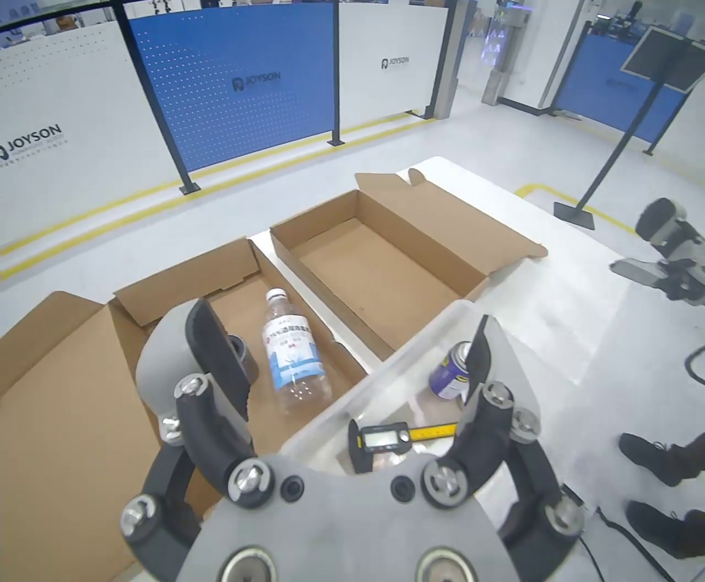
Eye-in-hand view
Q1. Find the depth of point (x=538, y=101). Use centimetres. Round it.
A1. Estimated at 343cm.

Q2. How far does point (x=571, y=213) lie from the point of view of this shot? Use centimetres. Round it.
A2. About 201cm.

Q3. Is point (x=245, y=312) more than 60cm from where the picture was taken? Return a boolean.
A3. false

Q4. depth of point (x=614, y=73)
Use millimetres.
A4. I'd say 2843mm.

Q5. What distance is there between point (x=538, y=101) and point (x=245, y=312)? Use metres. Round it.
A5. That's roughly 5.00m.

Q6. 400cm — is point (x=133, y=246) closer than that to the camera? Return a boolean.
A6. true

